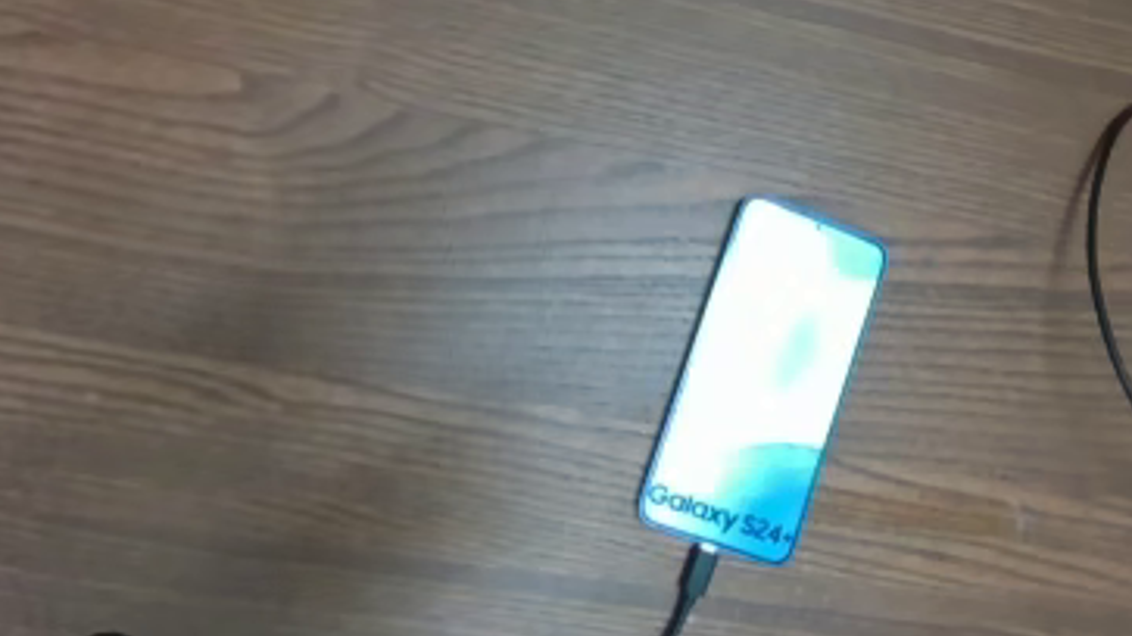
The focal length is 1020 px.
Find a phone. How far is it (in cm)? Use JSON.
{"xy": [725, 497], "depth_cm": 45.9}
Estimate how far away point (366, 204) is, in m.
0.44
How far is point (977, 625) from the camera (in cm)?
49.0
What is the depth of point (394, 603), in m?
0.44
